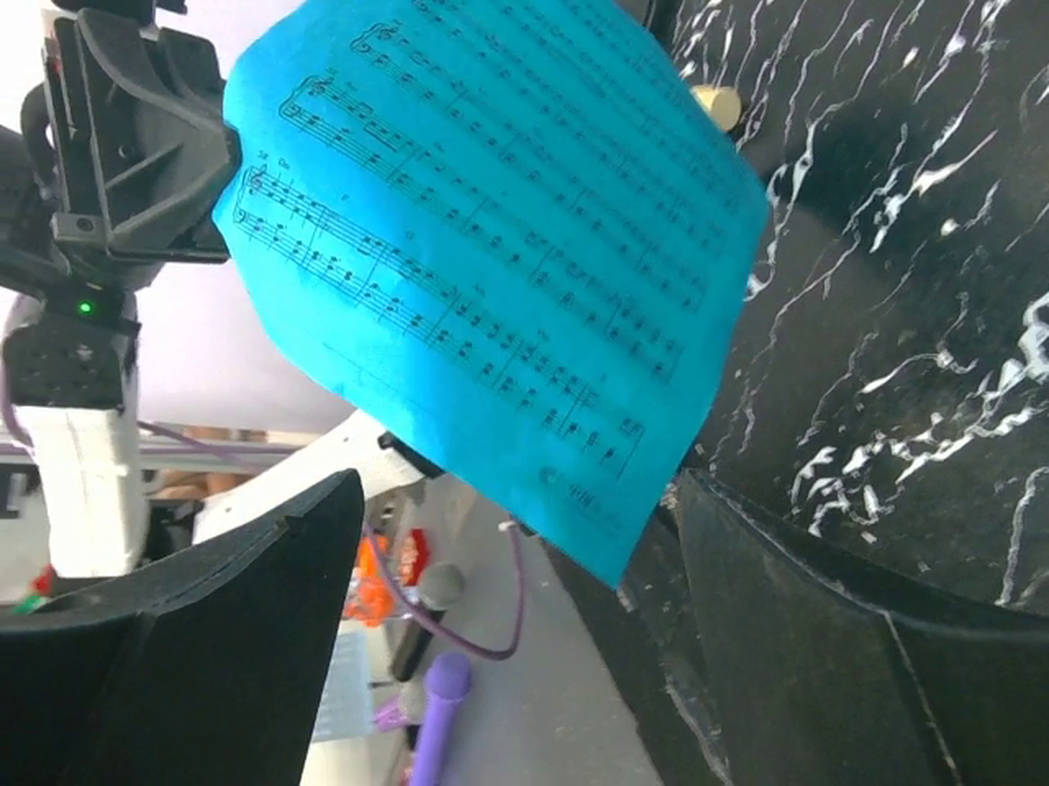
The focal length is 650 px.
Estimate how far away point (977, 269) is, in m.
0.264
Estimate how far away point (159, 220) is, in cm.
24.8
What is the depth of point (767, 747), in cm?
9.3
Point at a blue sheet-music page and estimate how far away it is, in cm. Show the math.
Pixel: (489, 221)
Endpoints: (253, 45), (720, 369)
Span in the image = √((720 - 253)² + (369 - 45)²) = 568 px
True span ≈ 20.5 cm
Depth = focal length · true span / span in the image = 650 · 20.5 / 568 = 23.5 cm
